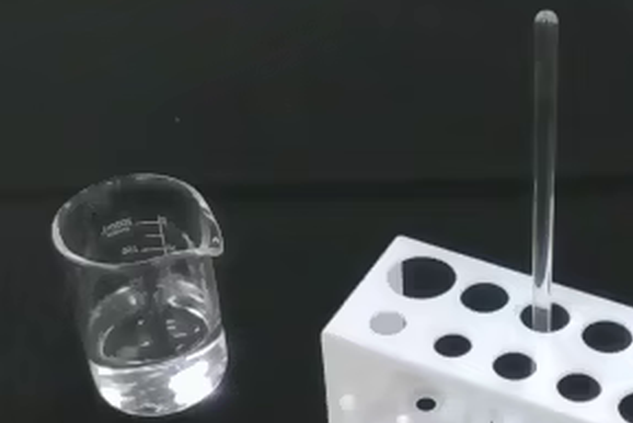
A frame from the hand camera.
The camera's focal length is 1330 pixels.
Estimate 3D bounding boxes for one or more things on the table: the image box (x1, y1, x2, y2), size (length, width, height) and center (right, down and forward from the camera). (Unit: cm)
- clear glass beaker: [53, 173, 228, 416]; [7.0, 6.7, 9.7]; [-7.7, 4.1, 64.9] cm

